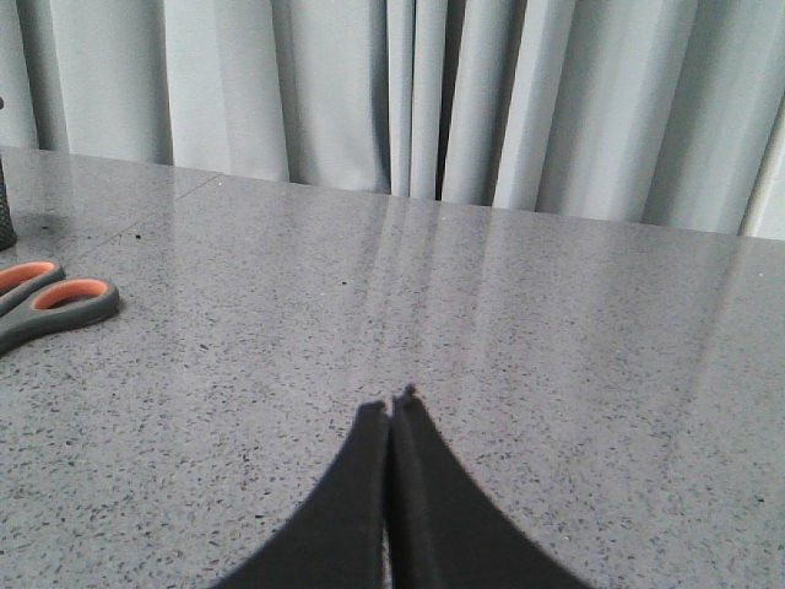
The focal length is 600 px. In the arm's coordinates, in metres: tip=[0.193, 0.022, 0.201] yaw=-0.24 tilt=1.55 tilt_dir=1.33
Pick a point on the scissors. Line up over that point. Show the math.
Scissors: at (42, 303)
Going straight down, the gripper lands: below the picture
Offset right in the picture ≈ -0.192 m
Offset up in the picture ≈ 0.213 m
Picture right, in the arm's axes = (cos(yaw), sin(yaw)) = (cos(-0.24), sin(-0.24)) = (0.971, -0.238)
Picture up, in the arm's axes = (-sin(yaw), cos(yaw)) = (0.238, 0.971)
Move = offset right × picture right + offset up × picture up = -0.192 × (0.971, -0.238) + 0.213 × (0.238, 0.971) = (-0.136, 0.253) m
Target = tip + move = (0.193, 0.022) + (-0.136, 0.253) = (0.057, 0.275) m
Distance to move = √((-0.136)² + 0.253²) = 0.287 m
Lined up before moving (within 0.02 m)? 0.287 ≥ 0.02, so no
